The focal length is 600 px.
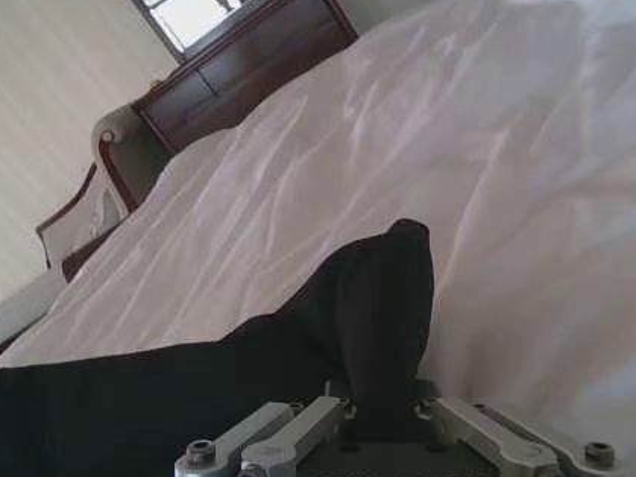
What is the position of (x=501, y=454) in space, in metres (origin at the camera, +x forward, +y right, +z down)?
(0.131, 0.042, 0.049)

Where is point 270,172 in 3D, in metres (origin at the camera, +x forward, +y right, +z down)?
(0.763, -0.059, -0.083)

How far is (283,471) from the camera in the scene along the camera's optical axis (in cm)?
12.8

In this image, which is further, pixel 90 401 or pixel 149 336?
pixel 149 336

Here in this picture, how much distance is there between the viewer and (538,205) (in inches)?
12.89

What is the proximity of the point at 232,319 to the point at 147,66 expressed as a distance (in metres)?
3.404

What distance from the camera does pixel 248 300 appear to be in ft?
1.409

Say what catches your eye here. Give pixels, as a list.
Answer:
- shirt [380, 298]

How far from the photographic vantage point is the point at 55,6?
3407 millimetres

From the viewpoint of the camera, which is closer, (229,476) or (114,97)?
(229,476)

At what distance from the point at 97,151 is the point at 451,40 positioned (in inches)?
97.90

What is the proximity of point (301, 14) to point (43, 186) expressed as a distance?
6.550 ft

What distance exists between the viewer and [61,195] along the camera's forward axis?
3.820 metres

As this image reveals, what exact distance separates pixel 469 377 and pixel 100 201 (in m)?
3.156

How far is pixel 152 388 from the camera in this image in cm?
27.3

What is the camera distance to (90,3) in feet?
11.149

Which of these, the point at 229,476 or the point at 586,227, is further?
the point at 586,227

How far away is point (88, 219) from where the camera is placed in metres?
3.294
